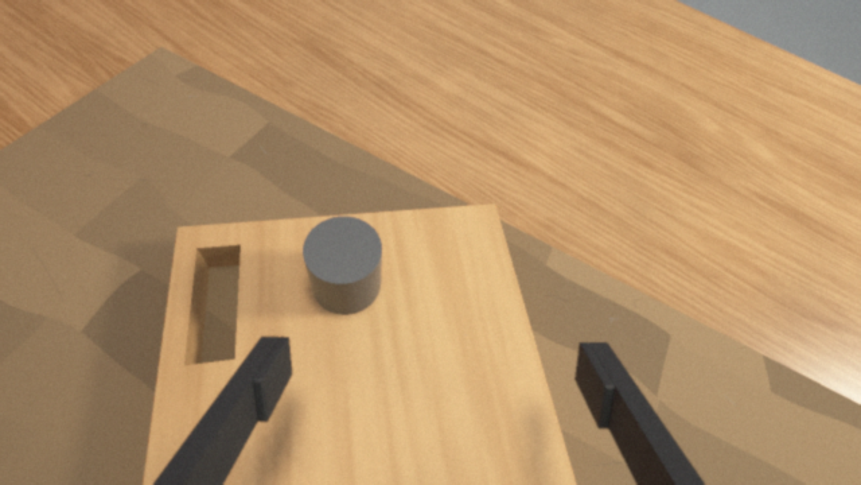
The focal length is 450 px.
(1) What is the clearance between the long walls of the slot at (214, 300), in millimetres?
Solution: 17
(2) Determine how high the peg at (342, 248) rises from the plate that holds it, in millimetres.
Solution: 27
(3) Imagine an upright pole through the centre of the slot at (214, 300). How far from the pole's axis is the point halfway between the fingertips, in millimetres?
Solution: 85
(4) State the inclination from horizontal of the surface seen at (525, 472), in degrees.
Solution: 0
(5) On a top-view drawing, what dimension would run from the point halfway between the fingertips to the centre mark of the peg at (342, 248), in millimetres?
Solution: 53
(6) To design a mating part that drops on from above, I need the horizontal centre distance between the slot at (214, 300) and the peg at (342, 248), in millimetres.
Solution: 50
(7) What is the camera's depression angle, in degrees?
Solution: 58
